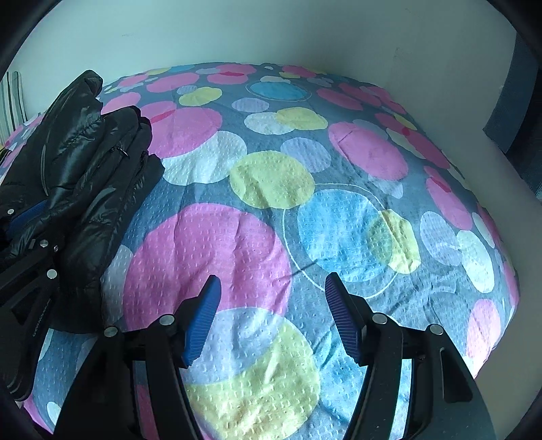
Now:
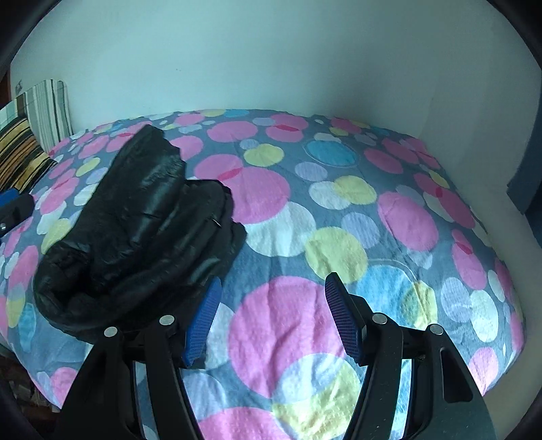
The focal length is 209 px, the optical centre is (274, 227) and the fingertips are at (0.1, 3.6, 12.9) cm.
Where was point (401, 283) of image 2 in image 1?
[364, 211]
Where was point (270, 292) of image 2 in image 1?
[178, 225]
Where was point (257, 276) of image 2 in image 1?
[166, 209]
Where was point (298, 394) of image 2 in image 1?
[212, 370]
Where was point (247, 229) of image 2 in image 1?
[165, 162]
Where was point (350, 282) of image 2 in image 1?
[289, 208]
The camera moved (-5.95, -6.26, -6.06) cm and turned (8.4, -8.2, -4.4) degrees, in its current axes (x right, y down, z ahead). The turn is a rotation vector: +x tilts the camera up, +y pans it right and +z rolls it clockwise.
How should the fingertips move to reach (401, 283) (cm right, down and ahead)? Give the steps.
Match in image 1: (364, 211)
Lens distortion: too large to triangulate
Estimated depth ≈ 26.9 cm
Right of the camera ≈ 19.5 cm
Down from the camera ≈ 8.7 cm
Offset = (right, down, depth) − fingertips = (19.5, 8.7, 26.9) − (0.1, 3.6, 12.9) = (19.4, 5.1, 14.0) cm
Would the fingertips close on that exact spot? no
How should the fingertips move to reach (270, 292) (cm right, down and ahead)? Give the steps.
Match in image 1: (178, 225)
Lens distortion: too large to triangulate
Estimated depth ≈ 25.4 cm
Right of the camera ≈ -0.5 cm
Down from the camera ≈ 8.3 cm
Offset = (right, down, depth) − fingertips = (-0.5, 8.3, 25.4) − (0.1, 3.6, 12.9) = (-0.6, 4.7, 12.5) cm
Would the fingertips close on that exact spot? no
